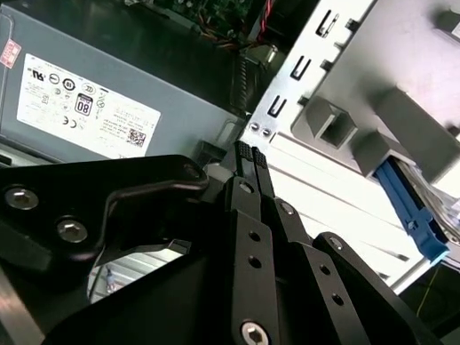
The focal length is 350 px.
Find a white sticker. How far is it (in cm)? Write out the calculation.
Pixel: (65, 105)
Edge pixels: (21, 86), (150, 139)
Size in pixels = √((150 - 21)² + (139 - 86)²) = 139 px
Real size ≈ 7.7 cm
Depth = focal length × real size / size in pixels = 350 × 7.7 / 139 = 19.4 cm
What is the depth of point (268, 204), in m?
0.128
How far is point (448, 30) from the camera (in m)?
0.292
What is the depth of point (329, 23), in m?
0.157
